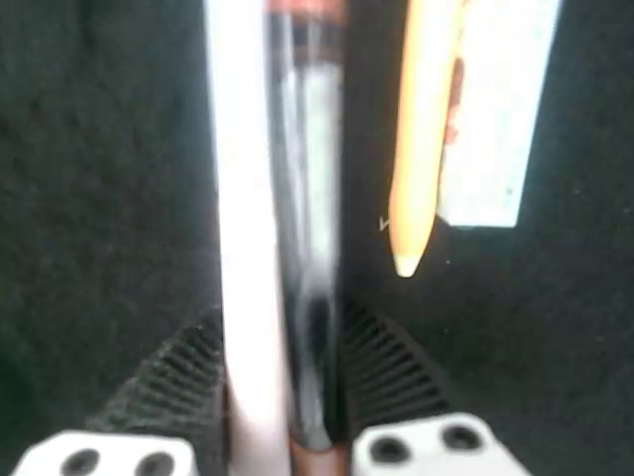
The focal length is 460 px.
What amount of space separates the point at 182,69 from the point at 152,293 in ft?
0.187

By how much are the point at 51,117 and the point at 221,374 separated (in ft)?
0.234

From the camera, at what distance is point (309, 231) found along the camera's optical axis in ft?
0.307

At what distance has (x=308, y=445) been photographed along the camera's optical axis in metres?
0.102

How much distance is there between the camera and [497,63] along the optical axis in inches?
4.09

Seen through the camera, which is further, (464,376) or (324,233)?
(464,376)

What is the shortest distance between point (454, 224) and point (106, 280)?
3.59 inches

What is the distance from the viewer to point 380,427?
8.3cm

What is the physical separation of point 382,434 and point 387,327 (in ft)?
0.100

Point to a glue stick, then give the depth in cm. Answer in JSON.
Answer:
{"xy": [498, 109], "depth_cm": 10.7}

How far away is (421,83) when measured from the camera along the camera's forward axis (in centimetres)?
10.3

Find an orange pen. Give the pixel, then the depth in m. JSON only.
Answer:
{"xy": [423, 128], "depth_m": 0.106}

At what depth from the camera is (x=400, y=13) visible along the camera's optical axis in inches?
4.08

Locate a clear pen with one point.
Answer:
[308, 148]

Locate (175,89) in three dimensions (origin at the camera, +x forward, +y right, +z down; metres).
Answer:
(0.106, -0.033, -0.035)

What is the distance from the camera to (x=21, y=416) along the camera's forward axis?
0.129 metres

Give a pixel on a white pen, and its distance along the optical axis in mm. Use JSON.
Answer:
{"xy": [241, 198], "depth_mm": 90}

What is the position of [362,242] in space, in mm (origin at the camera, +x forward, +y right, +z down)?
(119, 12, 1)

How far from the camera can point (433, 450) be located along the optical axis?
3.01 inches
